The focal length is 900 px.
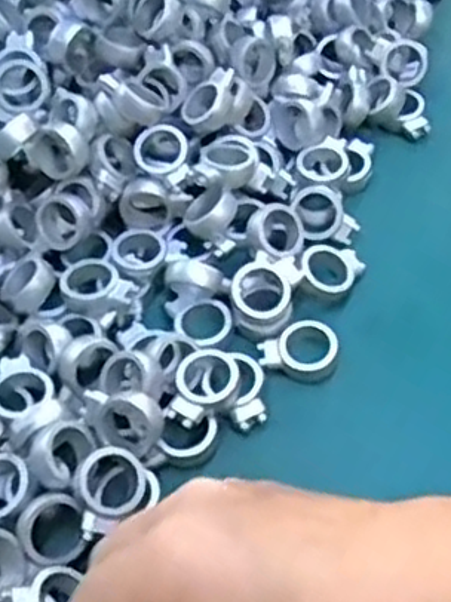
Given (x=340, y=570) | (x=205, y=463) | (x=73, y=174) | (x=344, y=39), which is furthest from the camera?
(x=344, y=39)

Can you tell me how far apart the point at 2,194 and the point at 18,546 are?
170mm

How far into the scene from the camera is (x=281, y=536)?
0.888 feet

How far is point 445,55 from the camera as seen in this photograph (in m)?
0.500

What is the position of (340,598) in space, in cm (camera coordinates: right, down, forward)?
(3.3, 8.4, 26.2)

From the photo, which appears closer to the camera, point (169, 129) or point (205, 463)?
point (205, 463)

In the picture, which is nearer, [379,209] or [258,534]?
[258,534]

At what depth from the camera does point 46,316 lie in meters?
0.412

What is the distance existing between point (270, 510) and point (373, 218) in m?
0.199

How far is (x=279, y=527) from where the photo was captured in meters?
0.274

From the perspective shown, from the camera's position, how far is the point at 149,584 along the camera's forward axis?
10.62 inches

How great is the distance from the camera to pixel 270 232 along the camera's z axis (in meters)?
0.432

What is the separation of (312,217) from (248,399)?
106 mm

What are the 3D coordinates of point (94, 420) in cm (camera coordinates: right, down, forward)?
(-5.2, 4.7, 36.8)

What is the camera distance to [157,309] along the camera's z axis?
416 millimetres

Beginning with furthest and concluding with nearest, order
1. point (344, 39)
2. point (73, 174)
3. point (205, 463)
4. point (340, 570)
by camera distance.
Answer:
point (344, 39), point (73, 174), point (205, 463), point (340, 570)

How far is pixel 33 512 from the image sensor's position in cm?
35.0

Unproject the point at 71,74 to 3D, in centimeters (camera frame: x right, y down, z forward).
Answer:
(-7.7, -11.4, 45.0)

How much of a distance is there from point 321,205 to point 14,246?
148 millimetres

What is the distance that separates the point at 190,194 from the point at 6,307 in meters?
0.098

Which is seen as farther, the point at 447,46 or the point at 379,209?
the point at 447,46

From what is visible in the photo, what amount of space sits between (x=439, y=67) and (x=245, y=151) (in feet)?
0.462

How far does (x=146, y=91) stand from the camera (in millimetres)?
440
